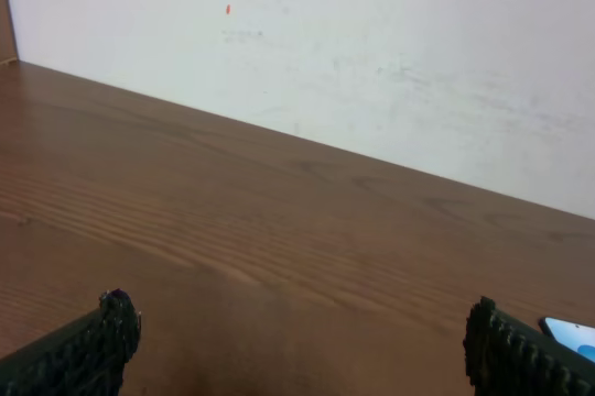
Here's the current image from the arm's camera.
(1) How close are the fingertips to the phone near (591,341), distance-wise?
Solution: 15.7 in
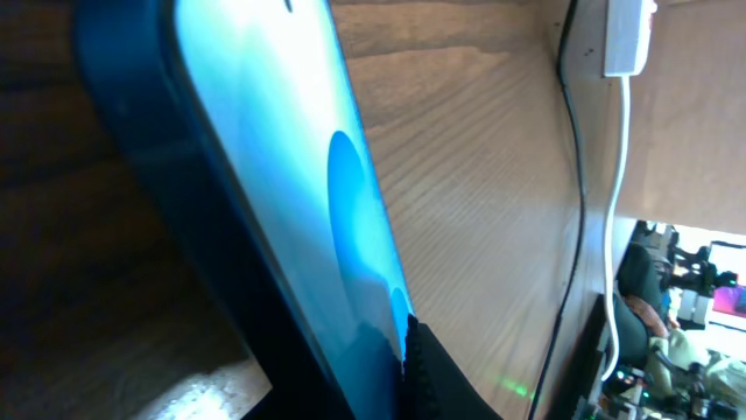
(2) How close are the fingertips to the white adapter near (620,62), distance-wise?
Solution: 13.7 in
